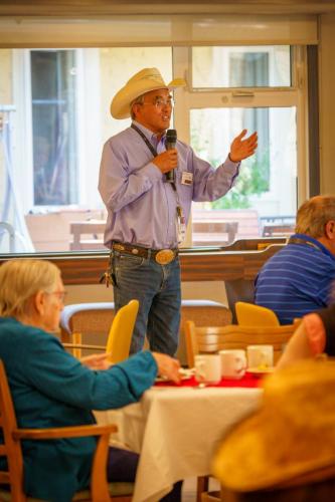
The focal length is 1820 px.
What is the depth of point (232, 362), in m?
5.712
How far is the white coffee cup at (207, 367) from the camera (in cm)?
550.5
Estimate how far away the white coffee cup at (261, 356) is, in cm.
602.1
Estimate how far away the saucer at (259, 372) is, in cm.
582.1
